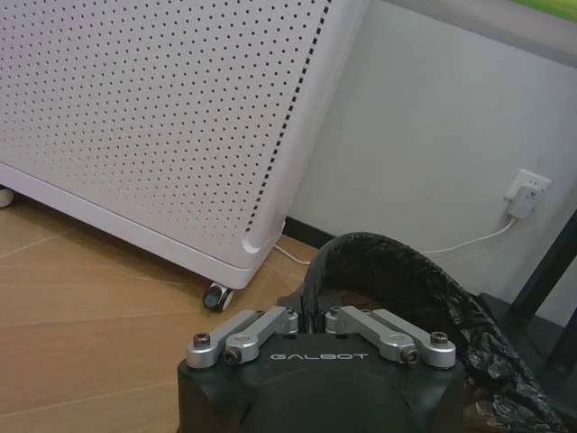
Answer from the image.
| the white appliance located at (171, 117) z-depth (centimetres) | 55.0 |
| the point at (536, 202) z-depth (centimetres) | 89.7 |
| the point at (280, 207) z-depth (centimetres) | 65.9 |
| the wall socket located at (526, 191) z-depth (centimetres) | 89.8 |
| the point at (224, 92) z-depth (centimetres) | 52.5 |
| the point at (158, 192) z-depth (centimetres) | 59.1 |
